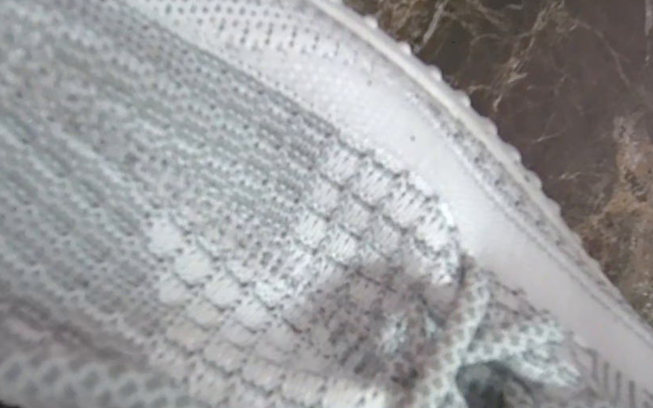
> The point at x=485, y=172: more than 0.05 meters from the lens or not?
yep
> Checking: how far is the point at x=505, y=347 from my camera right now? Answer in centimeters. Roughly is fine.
8 centimeters
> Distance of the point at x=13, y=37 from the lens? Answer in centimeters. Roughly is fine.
7 centimeters
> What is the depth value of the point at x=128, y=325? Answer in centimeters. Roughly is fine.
8 centimeters
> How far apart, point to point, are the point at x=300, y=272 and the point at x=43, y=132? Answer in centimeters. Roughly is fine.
4 centimeters
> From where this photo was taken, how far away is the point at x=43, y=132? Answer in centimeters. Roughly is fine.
8 centimeters
